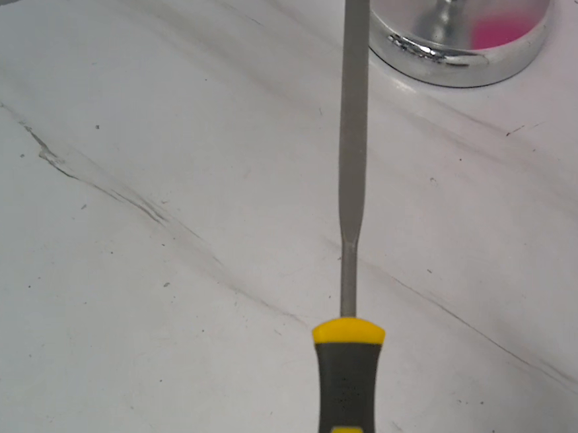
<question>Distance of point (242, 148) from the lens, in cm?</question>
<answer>30.4 centimeters</answer>
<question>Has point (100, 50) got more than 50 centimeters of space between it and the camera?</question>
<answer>Nope</answer>
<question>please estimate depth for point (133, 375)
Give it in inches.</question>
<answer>9.3 inches</answer>
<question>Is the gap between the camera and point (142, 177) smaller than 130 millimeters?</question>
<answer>Nope</answer>
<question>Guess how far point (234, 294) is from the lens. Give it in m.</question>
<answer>0.254 meters</answer>
